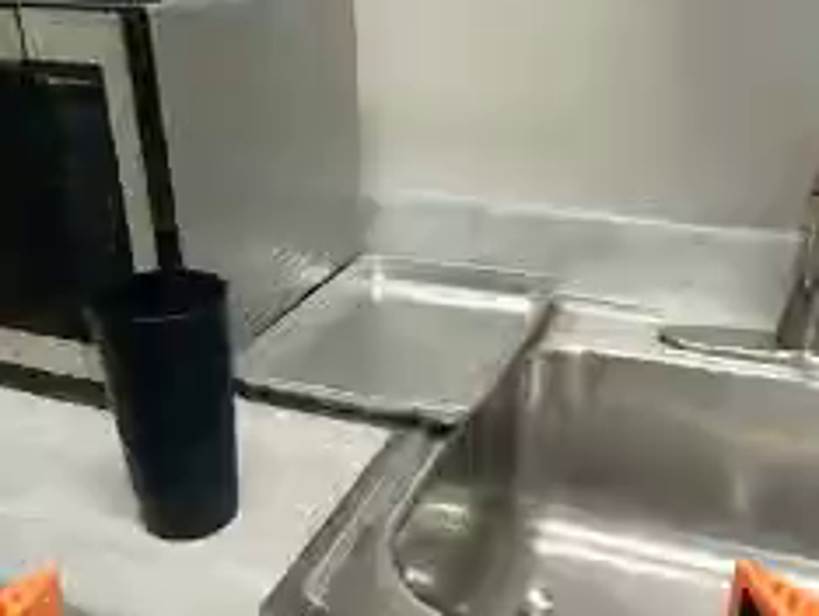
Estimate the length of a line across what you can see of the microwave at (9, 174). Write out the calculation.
Physical size ≈ 29.6 cm
Opposite edges: (6, 5), (14, 369)
Size in the image = √((14 - 6)² + (369 - 5)²) = 364 px
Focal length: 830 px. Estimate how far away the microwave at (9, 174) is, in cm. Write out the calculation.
Distance from the camera = focal length × physical size / size in the image = 830 × 29.6 / 364 = 67.5 cm
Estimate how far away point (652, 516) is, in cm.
85.8
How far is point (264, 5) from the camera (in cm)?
69.0
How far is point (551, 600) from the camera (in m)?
0.801
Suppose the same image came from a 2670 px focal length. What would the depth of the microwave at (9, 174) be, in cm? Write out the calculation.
Distance from the camera = focal length × physical size / size in the image = 2670 × 29.6 / 364 = 217.1 cm
